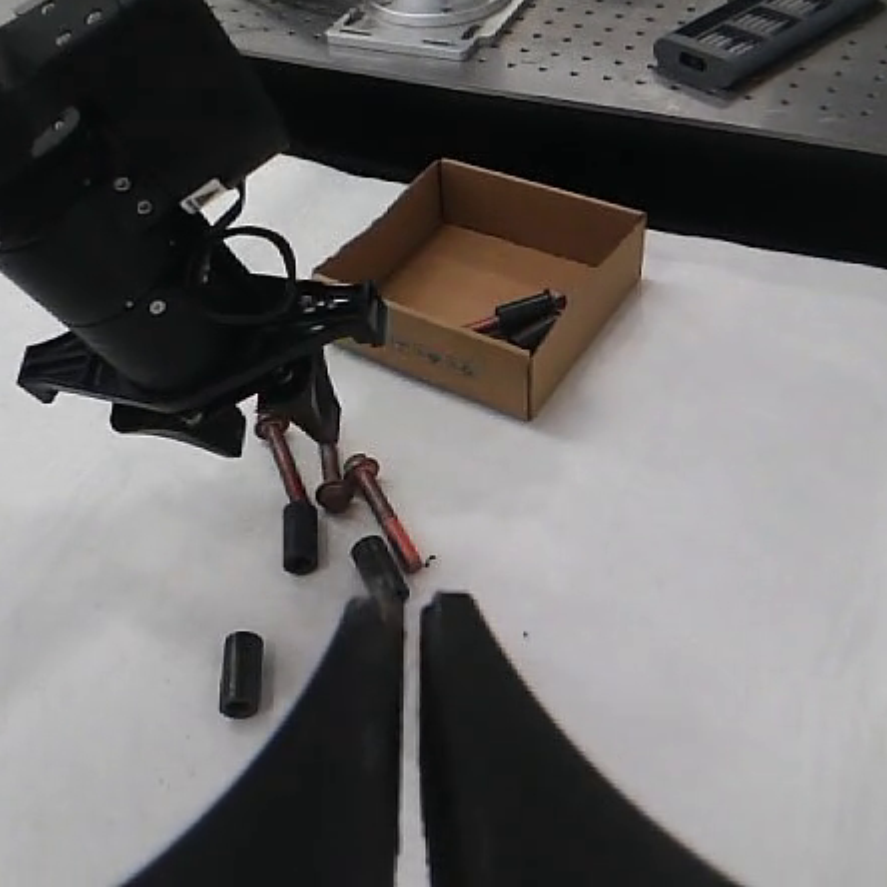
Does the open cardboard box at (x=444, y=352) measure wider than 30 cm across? no
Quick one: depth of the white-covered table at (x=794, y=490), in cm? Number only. 49.5
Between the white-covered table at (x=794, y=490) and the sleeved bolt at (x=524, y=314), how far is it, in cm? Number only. 17.4
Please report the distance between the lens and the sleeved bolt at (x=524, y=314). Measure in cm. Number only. 57.4
